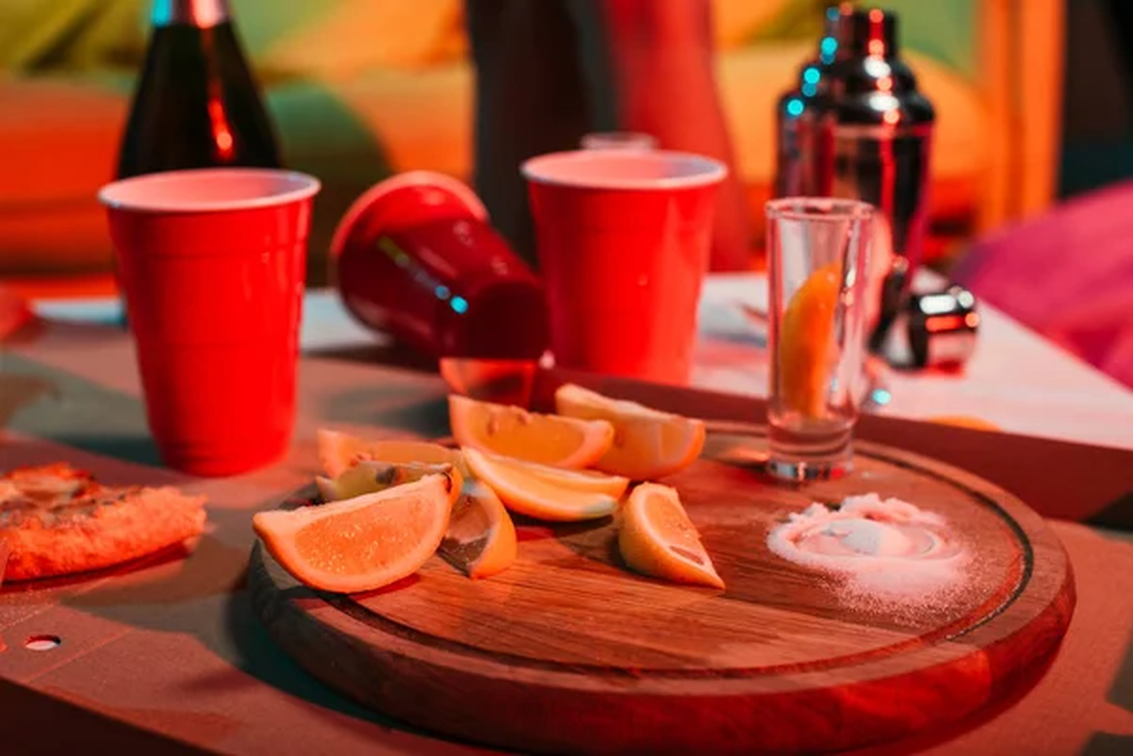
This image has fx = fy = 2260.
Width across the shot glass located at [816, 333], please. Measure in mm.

~37mm

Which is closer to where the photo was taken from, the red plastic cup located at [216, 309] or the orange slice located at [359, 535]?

the orange slice

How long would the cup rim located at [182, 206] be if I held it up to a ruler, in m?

~0.091m

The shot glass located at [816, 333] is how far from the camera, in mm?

~873mm

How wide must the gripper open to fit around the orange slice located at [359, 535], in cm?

~3.1cm

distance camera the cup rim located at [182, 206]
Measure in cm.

~88.7cm

